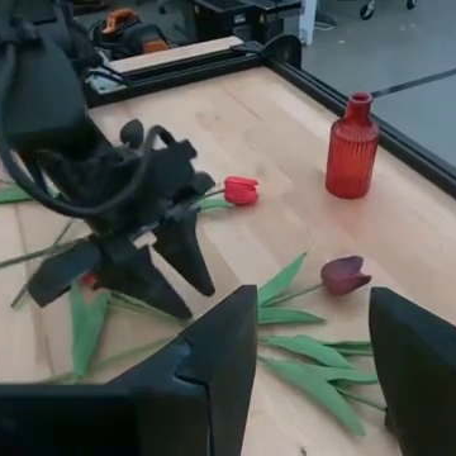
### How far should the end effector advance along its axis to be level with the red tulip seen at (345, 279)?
258 mm

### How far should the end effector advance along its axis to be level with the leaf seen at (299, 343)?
216 mm

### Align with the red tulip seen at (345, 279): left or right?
right

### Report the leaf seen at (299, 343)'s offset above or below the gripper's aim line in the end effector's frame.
down 172 mm

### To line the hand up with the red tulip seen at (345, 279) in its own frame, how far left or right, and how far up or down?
right 53 mm, down 128 mm

